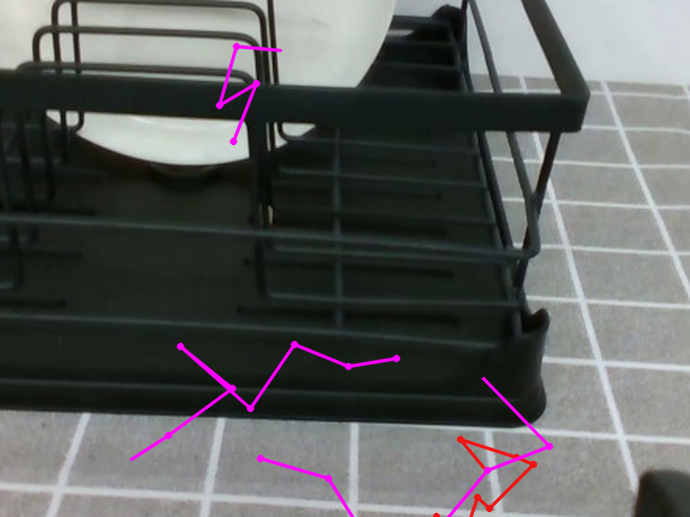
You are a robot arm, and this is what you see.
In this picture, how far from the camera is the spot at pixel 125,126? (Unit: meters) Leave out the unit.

0.493

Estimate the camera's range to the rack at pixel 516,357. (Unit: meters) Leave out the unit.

0.389

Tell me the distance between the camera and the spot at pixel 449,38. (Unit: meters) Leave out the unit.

0.615

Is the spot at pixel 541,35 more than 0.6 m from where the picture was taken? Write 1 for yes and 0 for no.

0

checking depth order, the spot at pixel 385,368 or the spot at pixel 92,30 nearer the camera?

spot at pixel 385,368

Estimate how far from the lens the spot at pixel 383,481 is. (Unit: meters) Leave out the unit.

0.358

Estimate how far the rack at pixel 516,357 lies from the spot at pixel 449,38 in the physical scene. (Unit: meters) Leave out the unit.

0.290

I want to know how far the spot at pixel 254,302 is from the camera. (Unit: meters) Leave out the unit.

0.418

